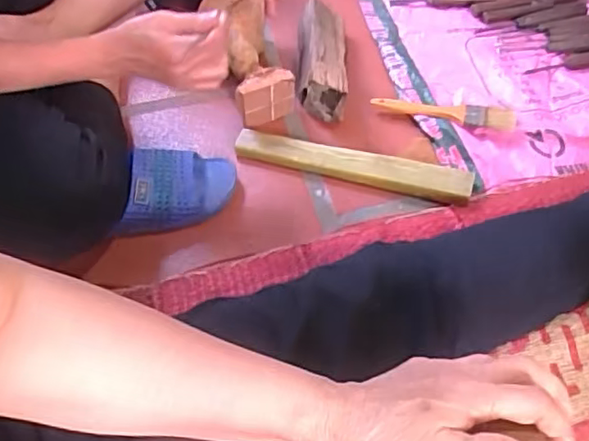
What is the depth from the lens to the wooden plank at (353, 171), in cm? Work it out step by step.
Edges: (235, 139), (473, 191)
Actual size across the view ≈ 28.6 cm
Size in pixels = √((473 − 235)² + (191 − 139)²) = 244 px
Focal length ≈ 600 px
Depth = focal length × actual size ÷ size in pixels = 600 × 28.6 ÷ 244 = 70.3 cm
